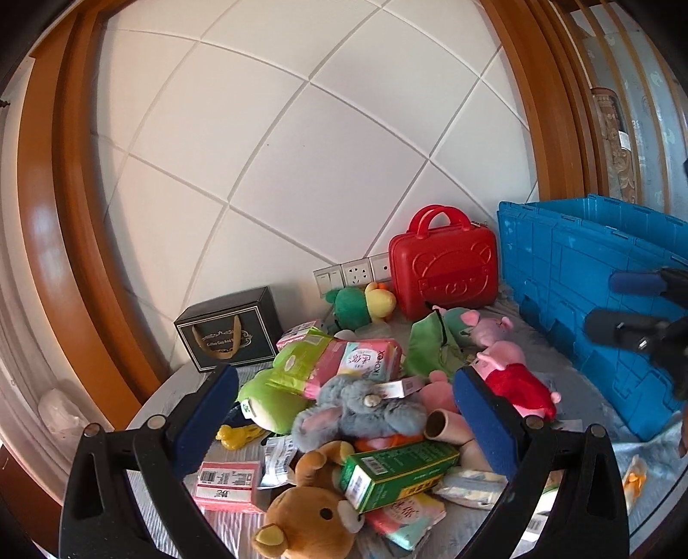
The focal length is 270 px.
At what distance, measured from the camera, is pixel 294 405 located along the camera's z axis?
39.9 centimetres

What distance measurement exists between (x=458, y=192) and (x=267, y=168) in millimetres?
576

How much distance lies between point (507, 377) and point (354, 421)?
21.8 cm

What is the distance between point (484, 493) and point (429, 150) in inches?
32.12

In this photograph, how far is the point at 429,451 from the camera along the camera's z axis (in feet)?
0.938

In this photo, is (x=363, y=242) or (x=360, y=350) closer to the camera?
(x=360, y=350)

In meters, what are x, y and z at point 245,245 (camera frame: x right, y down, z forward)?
(-0.273, -0.127, 0.704)

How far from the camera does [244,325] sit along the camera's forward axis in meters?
0.647

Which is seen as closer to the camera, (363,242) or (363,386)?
(363,386)

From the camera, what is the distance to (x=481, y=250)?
0.611m

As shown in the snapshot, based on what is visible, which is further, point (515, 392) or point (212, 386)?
point (515, 392)

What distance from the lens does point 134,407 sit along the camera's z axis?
26.05 inches

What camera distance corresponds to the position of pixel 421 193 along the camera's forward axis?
2.376ft

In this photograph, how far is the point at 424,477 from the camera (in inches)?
10.02

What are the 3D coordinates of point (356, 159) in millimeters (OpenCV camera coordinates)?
(39, -361, 667)

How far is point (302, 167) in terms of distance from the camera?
0.655m

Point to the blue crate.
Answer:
[602,301]

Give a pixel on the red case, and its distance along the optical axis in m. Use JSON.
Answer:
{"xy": [445, 264], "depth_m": 0.623}

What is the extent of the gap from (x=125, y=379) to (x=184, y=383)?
0.869 ft
